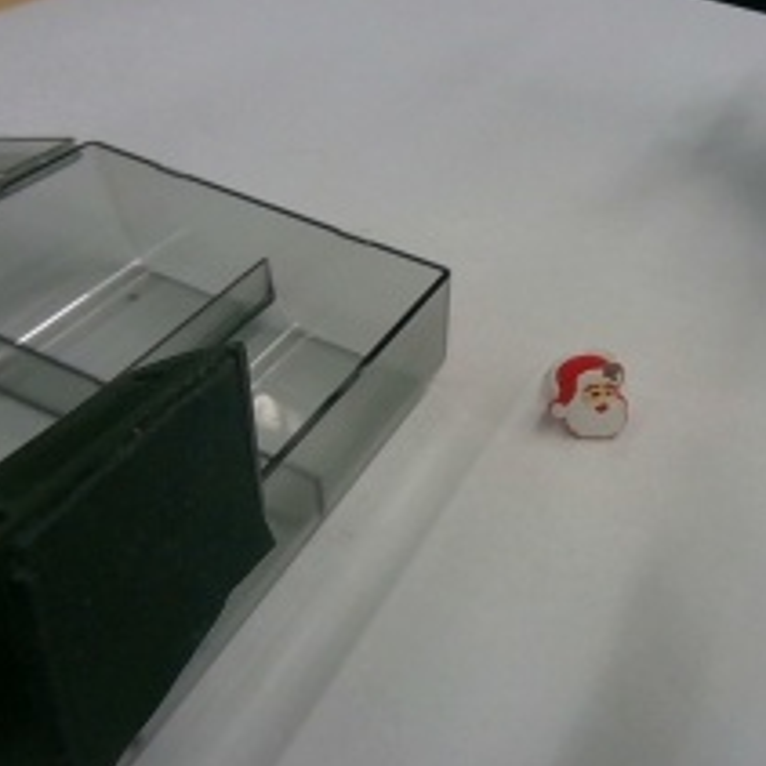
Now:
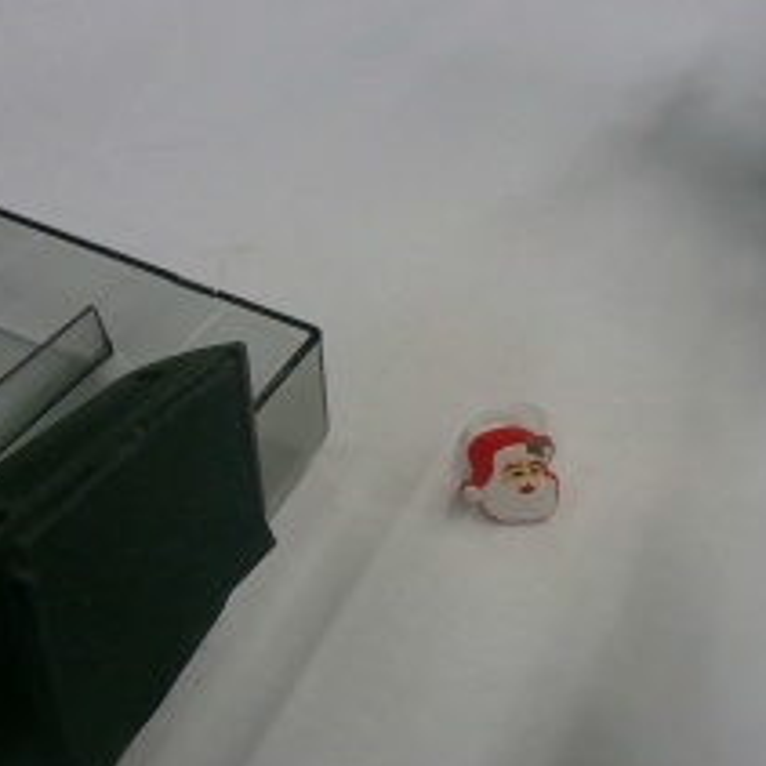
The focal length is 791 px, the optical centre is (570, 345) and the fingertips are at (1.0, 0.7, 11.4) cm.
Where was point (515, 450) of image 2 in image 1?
[594, 374]
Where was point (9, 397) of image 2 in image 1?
[191, 335]
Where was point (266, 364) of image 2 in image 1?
[402, 302]
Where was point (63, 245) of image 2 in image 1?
[252, 207]
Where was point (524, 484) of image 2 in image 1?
[600, 404]
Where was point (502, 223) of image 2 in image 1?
[578, 213]
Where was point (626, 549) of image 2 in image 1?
[680, 464]
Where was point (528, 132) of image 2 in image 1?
[598, 142]
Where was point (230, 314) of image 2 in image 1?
[378, 259]
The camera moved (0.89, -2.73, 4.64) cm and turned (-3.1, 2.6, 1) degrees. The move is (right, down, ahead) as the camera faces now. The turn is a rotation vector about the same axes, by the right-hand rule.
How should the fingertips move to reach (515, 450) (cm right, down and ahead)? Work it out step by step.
In image 1: (594, 374)
Lens distortion: small
Without the rotation = (594, 374) rotated by (3.1, -2.6, -1) degrees = (558, 331)
Disparity in y = 331 − 450 = -119 px
Pixels from centre = 331 − 345 = -14 px
Depth = (focal length × move down − pixels from centre × move ahead) ÷ disparity = (791 × (-2.73) − (-14) × 4.64) ÷ (-119) = (-2159.43 − (-64.96)) ÷ (-119) = -2094.47 ÷ (-119) = 17.6 cm
Right of the camera = (x − centre x) × depth ÷ focal length = (515 − 570) × 17.6 ÷ 791 = -1.2 cm
Down from the camera = (y − centre y) × depth ÷ focal length = (450 − 345) × 17.6 ÷ 791 = 2.3 cm
From the fingertips = (right, down, depth) − fingertips = (-1.2, 2.3, 17.6) − (1.0, 0.7, 11.4) = (-2.2, 1.6, 6.2) cm
Between the fingers? no
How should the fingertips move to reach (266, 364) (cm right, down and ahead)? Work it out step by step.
In image 1: (402, 302)
Lens distortion: small
Without the rotation = (402, 302) rotated by (3.1, -2.6, -1) degrees = (362, 262)
Disparity in y = 262 − 364 = -102 px
Pixels from centre = 262 − 345 = -83 px
Depth = (focal length × move down − pixels from centre × move ahead) ÷ disparity = (791 × (-2.73) − (-83) × 4.64) ÷ (-102) = (-2159.43 − (-385.12)) ÷ (-102) = -1774.31 ÷ (-102) = 17.4 cm
Right of the camera = (x − centre x) × depth ÷ focal length = (266 − 570) × 17.4 ÷ 791 = -6.7 cm
Down from the camera = (y − centre y) × depth ÷ focal length = (364 − 345) × 17.4 ÷ 791 = 0.4 cm
From the fingertips = (right, down, depth) − fingertips = (-6.7, 0.4, 17.4) − (1.0, 0.7, 11.4) = (-7.7, -0.3, 6.0) cm
Between the fingers? no
